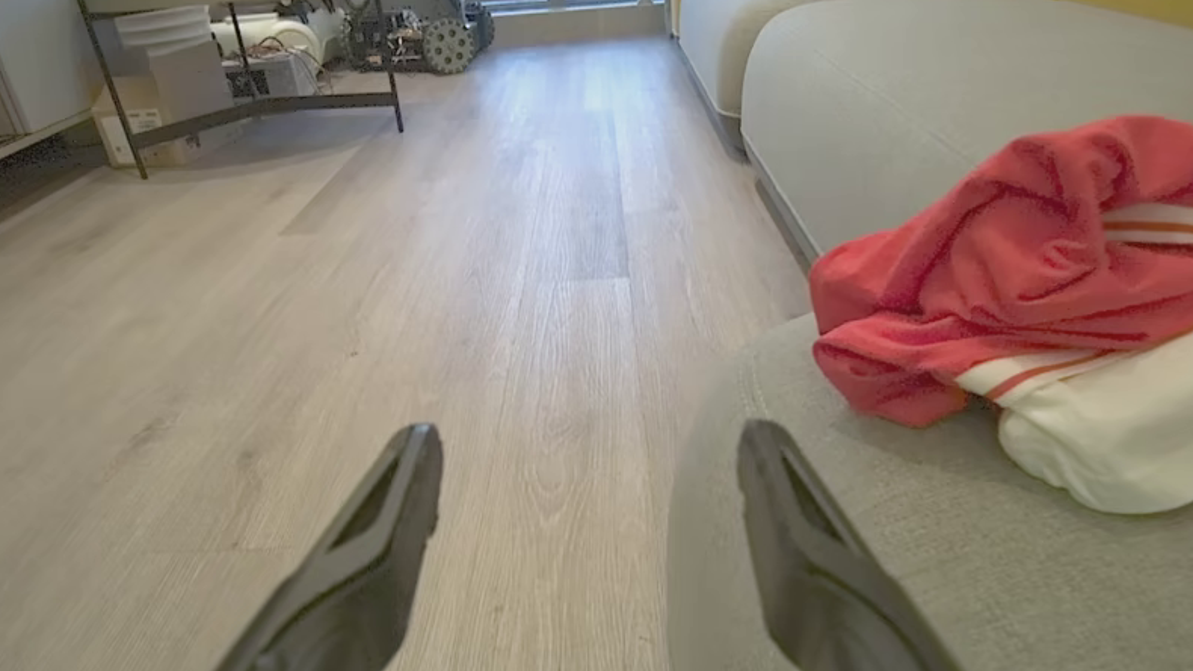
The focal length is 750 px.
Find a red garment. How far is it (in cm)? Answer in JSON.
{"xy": [1003, 277], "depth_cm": 26.0}
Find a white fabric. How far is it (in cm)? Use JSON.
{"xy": [1137, 432], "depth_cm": 23.5}
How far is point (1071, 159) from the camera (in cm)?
24.4
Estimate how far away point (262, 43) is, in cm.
264.5
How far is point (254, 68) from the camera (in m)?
2.53
